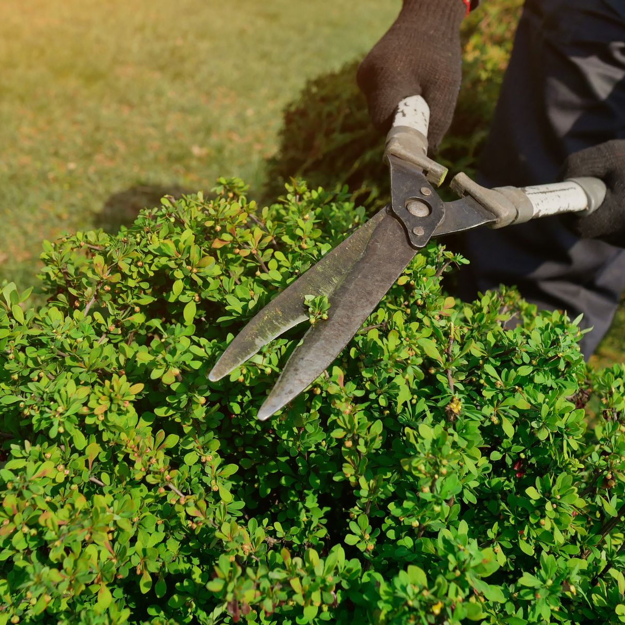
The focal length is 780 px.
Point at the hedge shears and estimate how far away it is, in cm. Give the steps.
Position in the image: (388, 252)
Opposite edges: (212, 379), (595, 179)
Span in the image = sqrt((595 - 212)^2 + (379 - 179)^2) = 432 px
Physical span ≈ 42.2 cm
Distance = focal length * physical span / span in the image = 780 * 42.2 / 432 = 76.2 cm
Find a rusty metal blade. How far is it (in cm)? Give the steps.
Position in the image: (344, 312)
Opposite edges: (265, 419), (403, 230)
Span in the image = sqrt((403 - 265)^2 + (419 - 230)^2) = 234 px
Physical span ≈ 21.4 cm
Distance = focal length * physical span / span in the image = 780 * 21.4 / 234 = 71.3 cm
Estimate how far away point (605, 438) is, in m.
0.73
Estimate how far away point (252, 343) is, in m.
0.69
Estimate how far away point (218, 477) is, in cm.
69.6
